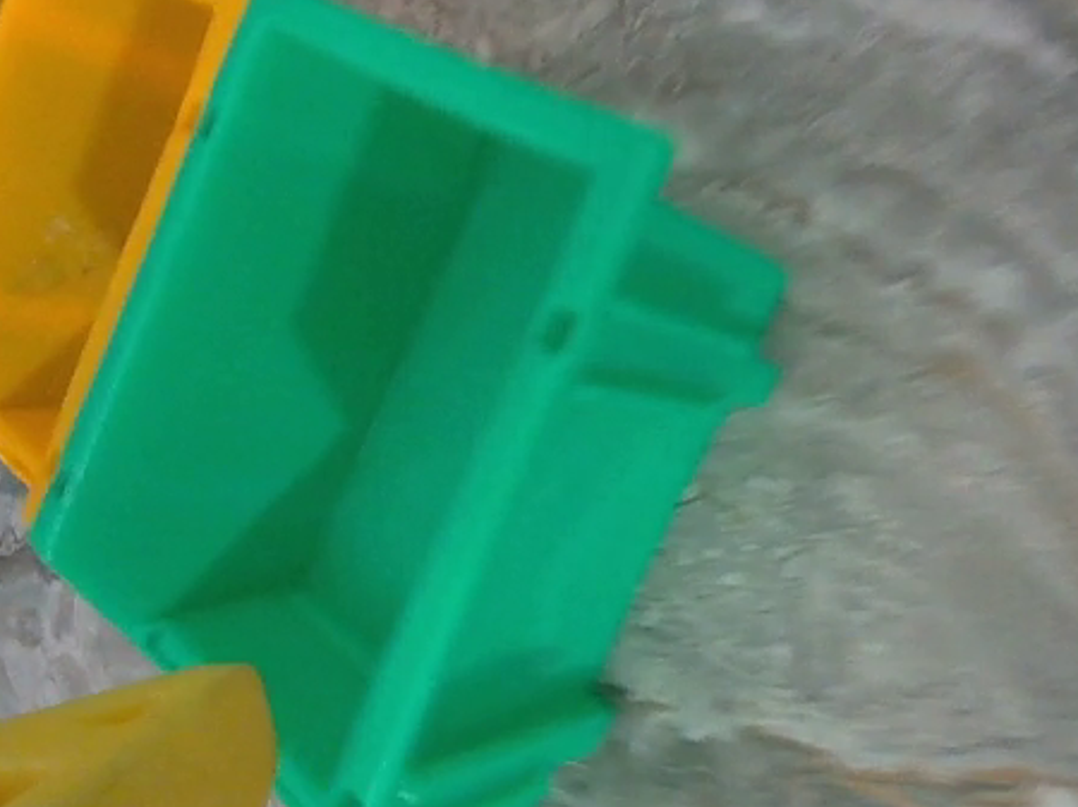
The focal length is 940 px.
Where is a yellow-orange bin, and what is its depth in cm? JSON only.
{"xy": [111, 25], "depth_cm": 28.4}
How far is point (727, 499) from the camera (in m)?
0.215
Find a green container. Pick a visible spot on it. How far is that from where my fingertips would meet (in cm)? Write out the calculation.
Where the fingertips would meet: at (686, 704), depth: about 9.3 cm
Green container: at (425, 372), depth: about 26.2 cm
Forward = object depth - fingertip depth = 26.2 - 9.3 = 16.9 cm
Right of the fingertips: about -7.1 cm
Down from the fingertips: about -2.9 cm
Straight-line distance = sqrt(forward^2 + right^2 + down^2) = sqrt(16.9^2 + (-7.1)^2 + (-2.9)^2) = 18.6 cm
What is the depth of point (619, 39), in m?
0.250
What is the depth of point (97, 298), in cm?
31.5
